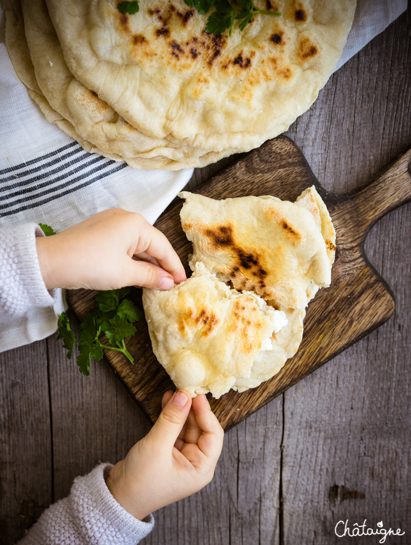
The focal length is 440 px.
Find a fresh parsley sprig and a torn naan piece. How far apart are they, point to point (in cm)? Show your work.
Fresh parsley sprig: at (99, 323), depth: about 33.1 cm
Torn naan piece: at (260, 245), depth: about 32.3 cm
Gap in the image plane: about 13.3 cm
Depth gap = 33.1 - 32.3 = 0.8 cm
Distance = sqrt(gap in the image plane^2 + depth gap^2) = sqrt(13.3^2 + 0.8^2) = 13.3 cm
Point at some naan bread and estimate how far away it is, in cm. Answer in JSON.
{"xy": [250, 266], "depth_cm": 32.4}
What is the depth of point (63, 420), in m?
0.38
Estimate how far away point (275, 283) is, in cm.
32.0
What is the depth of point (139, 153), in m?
0.32
